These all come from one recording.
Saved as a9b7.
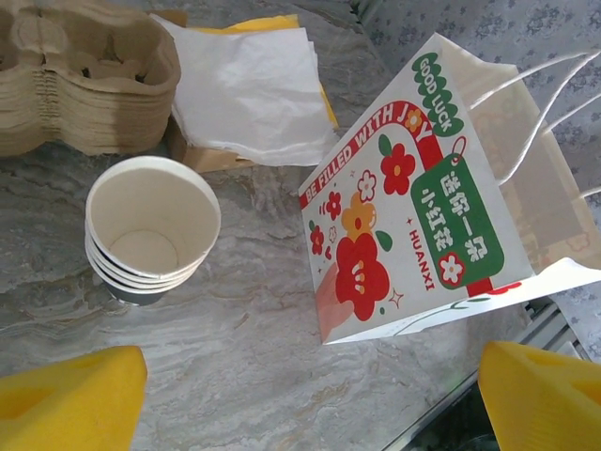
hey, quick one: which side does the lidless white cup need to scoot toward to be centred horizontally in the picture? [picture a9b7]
right
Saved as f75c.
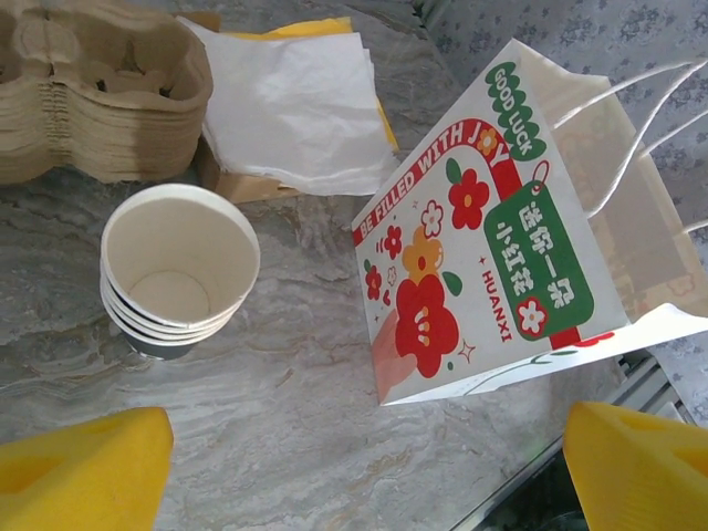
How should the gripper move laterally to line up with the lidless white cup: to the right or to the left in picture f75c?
left
